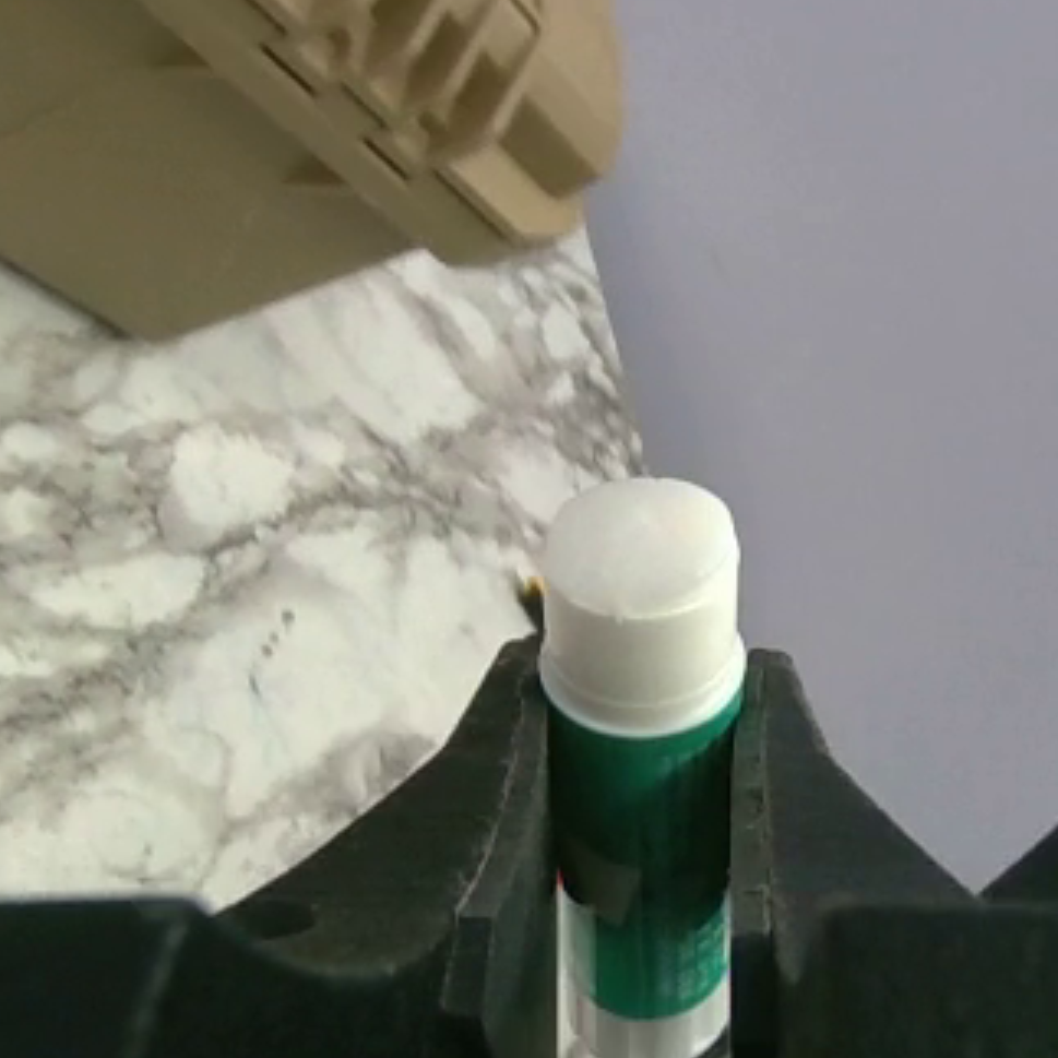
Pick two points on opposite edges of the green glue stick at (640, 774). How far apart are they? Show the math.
Actual size ≈ 1.4 cm
Opposite edges: (551, 774), (728, 774)
Size in pixels = 728 − 551 = 177 px
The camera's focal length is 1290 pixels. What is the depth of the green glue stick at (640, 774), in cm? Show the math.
Depth = focal length × actual size / size in pixels = 1290 × 1.4 / 177 = 10.2 cm
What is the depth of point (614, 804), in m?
0.098
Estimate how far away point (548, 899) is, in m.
0.079
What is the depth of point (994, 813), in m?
0.815
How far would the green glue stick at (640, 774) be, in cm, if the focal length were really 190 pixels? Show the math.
Depth = focal length × actual size / size in pixels = 190 × 1.4 / 177 = 1.5 cm
